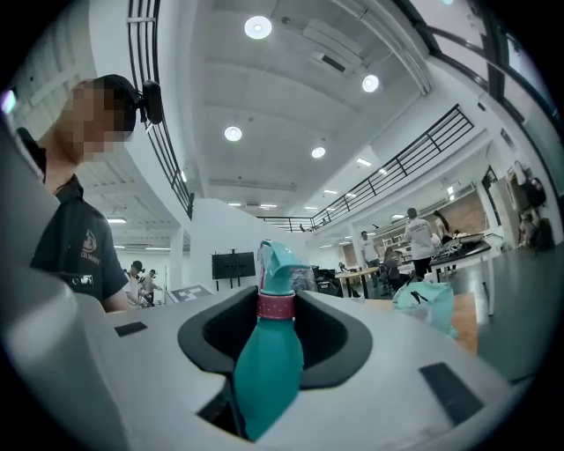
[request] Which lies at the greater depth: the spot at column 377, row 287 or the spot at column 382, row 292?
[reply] the spot at column 377, row 287
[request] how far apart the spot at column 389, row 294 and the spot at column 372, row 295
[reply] 0.43m
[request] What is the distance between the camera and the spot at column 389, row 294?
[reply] 2.20m
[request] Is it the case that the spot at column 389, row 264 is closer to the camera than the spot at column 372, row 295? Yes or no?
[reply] yes
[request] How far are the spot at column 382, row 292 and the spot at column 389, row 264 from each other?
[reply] 1.05m
